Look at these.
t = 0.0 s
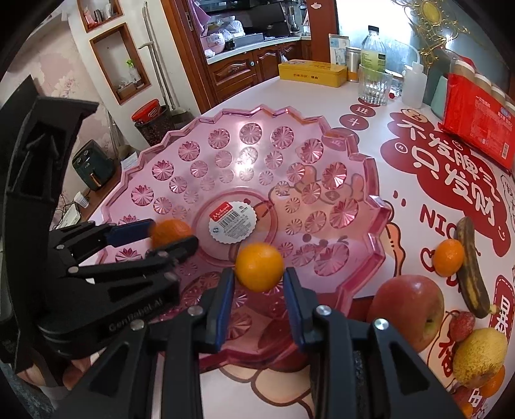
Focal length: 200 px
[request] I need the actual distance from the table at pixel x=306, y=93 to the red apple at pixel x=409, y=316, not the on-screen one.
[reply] About 47.2 centimeters
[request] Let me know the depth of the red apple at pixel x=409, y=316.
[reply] About 9.0 centimeters
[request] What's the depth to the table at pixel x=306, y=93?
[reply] About 38.6 centimeters
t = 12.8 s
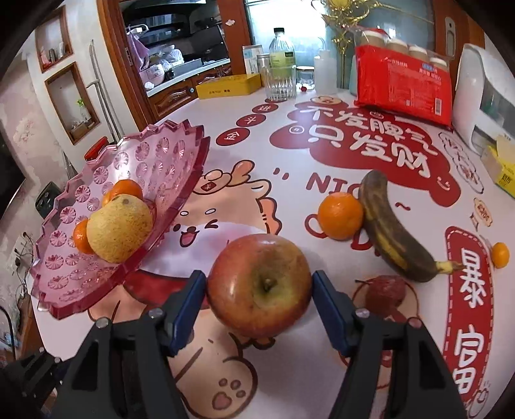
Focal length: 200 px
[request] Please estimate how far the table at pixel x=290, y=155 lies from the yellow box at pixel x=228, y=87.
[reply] About 38.0 centimeters
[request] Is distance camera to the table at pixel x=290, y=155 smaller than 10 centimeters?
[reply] No
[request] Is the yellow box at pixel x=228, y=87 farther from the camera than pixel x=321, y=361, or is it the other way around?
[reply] The yellow box at pixel x=228, y=87
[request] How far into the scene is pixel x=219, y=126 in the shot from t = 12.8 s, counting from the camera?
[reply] About 34.1 centimeters
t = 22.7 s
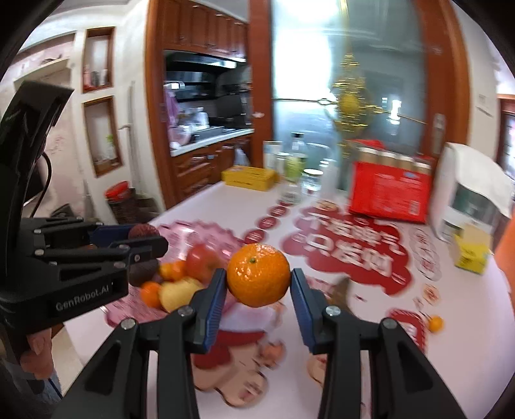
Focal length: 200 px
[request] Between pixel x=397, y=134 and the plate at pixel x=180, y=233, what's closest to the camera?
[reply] The plate at pixel x=180, y=233
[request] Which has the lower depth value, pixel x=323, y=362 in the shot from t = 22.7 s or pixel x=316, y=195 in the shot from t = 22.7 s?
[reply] Pixel x=323, y=362 in the shot from t = 22.7 s
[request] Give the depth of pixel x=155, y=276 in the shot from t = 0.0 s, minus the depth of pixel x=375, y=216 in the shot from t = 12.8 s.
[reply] -4.7 centimeters
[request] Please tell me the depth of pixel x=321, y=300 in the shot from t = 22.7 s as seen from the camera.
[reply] About 8.2 centimeters
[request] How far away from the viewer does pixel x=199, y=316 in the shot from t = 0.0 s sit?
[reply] About 7.4 centimeters
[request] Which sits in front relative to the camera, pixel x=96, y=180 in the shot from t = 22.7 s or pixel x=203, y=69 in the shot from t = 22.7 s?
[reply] Pixel x=96, y=180 in the shot from t = 22.7 s
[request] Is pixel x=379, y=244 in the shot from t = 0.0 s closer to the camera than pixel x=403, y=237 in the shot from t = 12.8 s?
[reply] Yes
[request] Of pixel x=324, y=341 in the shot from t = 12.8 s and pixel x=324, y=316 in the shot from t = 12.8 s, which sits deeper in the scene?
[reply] Pixel x=324, y=341 in the shot from t = 12.8 s
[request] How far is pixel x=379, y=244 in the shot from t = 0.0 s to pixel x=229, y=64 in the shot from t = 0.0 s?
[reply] About 146.5 centimeters
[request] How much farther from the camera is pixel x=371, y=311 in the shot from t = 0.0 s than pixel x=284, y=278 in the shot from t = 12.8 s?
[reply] 2.1 centimeters
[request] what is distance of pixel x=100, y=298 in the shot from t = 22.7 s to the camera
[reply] About 6.7 centimeters
